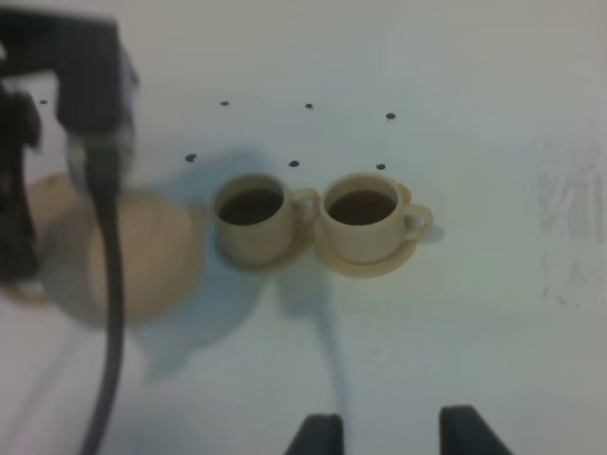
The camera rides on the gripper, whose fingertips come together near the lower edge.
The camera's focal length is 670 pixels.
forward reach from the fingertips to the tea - 0.307 metres.
